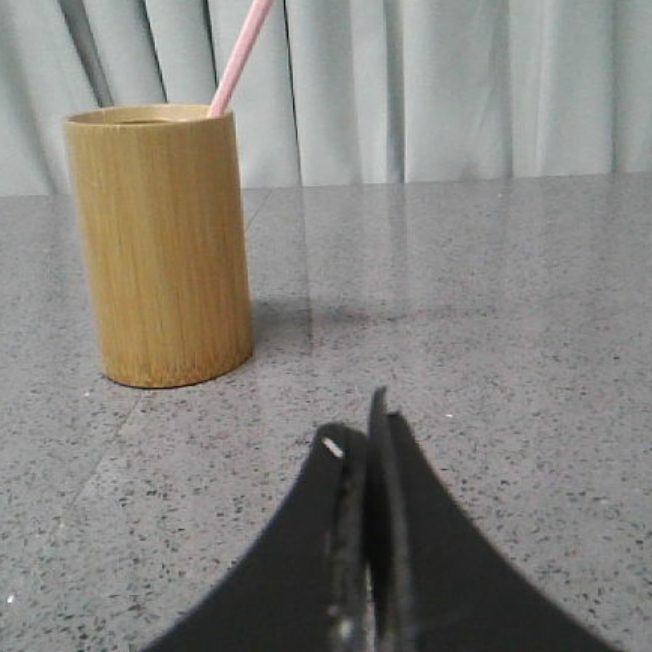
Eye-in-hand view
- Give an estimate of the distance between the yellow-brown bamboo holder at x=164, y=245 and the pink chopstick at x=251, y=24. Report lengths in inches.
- 4.3 in
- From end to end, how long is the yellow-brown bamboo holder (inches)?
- 5.9 in
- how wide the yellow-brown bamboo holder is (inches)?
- 3.1 in
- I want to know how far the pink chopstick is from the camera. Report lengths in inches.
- 13.6 in
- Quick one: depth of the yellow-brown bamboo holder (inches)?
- 13.6 in
